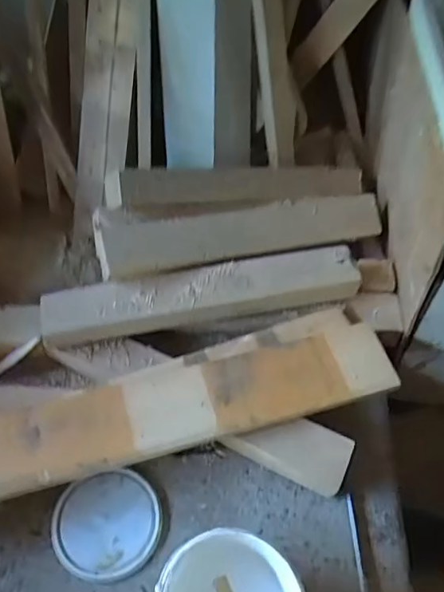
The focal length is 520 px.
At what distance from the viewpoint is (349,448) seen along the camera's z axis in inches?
35.66

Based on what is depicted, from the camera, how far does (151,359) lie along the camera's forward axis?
99.6cm

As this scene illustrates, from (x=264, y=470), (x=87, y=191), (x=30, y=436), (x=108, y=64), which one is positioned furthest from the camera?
(x=87, y=191)

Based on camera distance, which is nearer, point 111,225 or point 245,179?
point 111,225

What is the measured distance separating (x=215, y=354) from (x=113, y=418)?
0.22 metres

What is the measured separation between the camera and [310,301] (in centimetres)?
103.2

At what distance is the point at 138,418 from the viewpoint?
86.0 centimetres

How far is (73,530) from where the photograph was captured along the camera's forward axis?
84.4 cm

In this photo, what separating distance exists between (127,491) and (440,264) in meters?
0.65

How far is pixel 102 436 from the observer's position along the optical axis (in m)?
0.85

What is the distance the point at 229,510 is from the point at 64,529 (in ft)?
0.91

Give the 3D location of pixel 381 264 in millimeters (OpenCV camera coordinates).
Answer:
(341, -68, 1130)

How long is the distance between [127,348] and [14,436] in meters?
0.26

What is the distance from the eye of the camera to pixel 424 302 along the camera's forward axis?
970mm

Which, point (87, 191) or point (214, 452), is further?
point (87, 191)

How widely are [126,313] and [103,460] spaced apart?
26.5 cm

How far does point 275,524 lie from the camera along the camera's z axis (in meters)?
0.89

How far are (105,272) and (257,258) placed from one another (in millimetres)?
301

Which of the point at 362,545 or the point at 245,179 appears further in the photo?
the point at 245,179

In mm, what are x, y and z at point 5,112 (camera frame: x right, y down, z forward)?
(-494, -418, 1161)

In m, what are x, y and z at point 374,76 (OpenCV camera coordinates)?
(0.425, -0.612, 1.469)

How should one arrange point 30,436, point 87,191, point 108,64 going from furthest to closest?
1. point 87,191
2. point 108,64
3. point 30,436

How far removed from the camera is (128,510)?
87.3 cm
